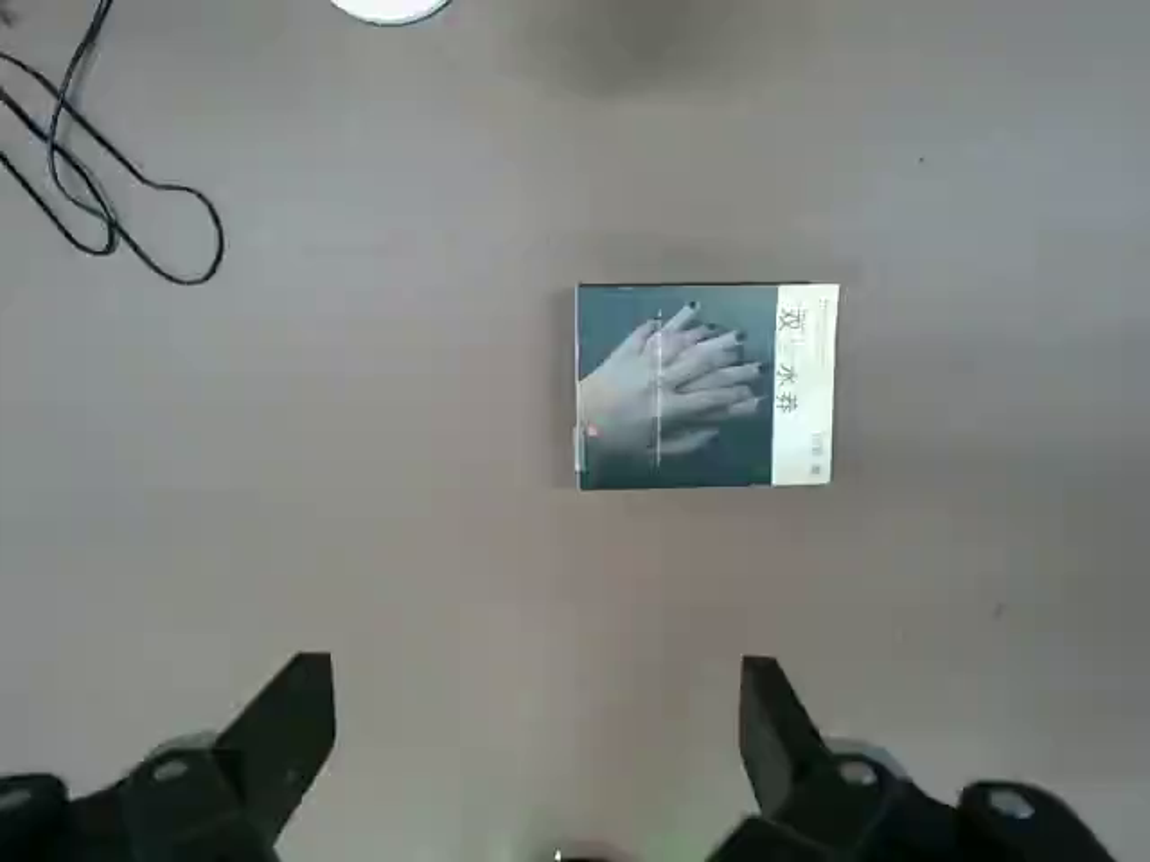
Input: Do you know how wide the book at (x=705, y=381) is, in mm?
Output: The book at (x=705, y=381): about 211 millimeters.
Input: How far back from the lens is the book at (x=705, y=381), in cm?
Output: 56.3 centimeters.
